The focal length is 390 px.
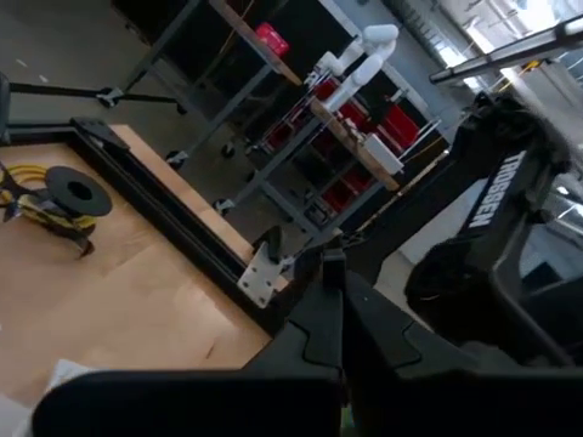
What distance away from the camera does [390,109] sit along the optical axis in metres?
3.50

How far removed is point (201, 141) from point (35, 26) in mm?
1300

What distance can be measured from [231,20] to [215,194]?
1.12 metres

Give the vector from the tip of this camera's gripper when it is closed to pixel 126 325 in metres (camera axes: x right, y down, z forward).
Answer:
(-0.163, 0.077, 0.251)

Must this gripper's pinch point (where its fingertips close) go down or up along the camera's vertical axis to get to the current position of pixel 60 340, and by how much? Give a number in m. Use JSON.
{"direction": "down", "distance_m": 0.073}

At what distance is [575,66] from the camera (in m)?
3.07

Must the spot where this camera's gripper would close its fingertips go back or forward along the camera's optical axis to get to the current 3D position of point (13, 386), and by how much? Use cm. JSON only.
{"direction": "forward", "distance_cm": 14.6}

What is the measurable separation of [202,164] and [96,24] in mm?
1839

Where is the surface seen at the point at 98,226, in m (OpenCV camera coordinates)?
(-0.208, 0.009, 0.431)

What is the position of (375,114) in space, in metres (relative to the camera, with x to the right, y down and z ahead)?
(0.750, -0.919, 3.462)

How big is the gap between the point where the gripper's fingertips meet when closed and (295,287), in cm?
43.5

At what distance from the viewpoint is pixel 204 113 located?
3048mm

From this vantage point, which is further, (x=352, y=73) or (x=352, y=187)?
(x=352, y=187)

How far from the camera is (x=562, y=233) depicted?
14.649 ft

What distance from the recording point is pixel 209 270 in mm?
518

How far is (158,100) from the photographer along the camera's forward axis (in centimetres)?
329.0

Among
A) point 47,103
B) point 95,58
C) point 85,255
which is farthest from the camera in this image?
point 95,58

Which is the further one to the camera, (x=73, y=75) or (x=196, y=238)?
(x=73, y=75)

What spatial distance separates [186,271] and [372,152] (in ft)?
7.17

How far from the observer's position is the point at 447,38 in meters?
4.14

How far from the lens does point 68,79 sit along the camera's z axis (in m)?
2.43

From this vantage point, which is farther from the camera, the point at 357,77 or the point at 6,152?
the point at 357,77

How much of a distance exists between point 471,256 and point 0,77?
1.575 feet

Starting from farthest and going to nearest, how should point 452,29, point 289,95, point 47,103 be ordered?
point 452,29, point 289,95, point 47,103

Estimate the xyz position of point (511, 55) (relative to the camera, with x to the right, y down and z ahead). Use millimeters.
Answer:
(1702, -1261, 2957)

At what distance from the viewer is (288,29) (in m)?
3.76

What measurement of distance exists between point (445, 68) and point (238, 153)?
2480 mm
